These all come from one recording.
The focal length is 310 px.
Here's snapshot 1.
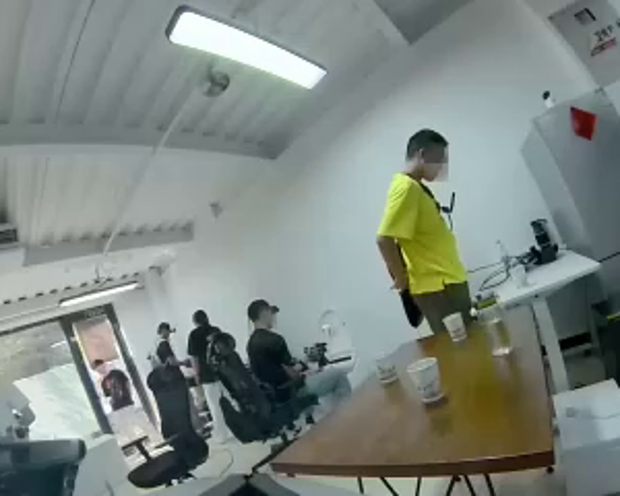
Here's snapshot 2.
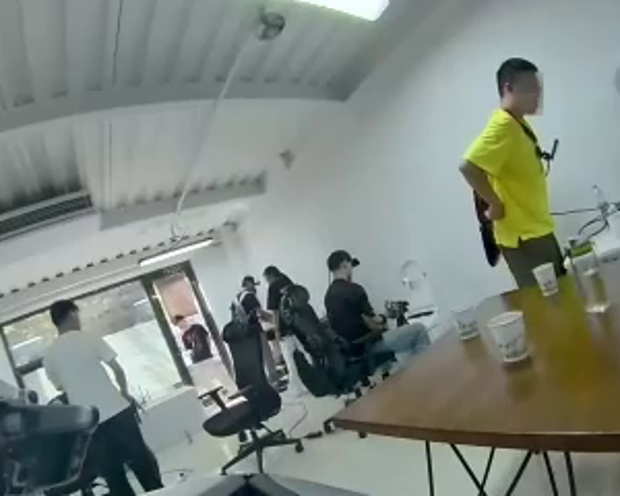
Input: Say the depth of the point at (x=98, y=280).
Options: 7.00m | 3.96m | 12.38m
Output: 3.96m
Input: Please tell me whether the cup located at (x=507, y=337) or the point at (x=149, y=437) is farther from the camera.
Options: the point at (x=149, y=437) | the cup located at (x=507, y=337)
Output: the point at (x=149, y=437)
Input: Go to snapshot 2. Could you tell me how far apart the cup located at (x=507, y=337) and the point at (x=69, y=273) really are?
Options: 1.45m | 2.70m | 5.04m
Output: 5.04m
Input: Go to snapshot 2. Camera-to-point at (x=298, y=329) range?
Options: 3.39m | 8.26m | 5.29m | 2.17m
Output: 2.17m
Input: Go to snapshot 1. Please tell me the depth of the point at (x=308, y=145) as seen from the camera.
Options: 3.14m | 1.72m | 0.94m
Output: 3.14m
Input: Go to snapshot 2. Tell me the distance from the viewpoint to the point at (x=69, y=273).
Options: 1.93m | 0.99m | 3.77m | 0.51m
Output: 3.77m
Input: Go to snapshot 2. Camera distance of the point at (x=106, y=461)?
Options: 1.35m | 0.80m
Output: 1.35m
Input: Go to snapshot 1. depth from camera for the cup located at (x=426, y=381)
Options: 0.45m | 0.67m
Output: 0.67m
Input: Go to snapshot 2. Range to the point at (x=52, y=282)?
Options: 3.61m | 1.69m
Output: 3.61m
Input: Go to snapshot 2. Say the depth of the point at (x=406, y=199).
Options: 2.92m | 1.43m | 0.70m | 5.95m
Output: 2.92m
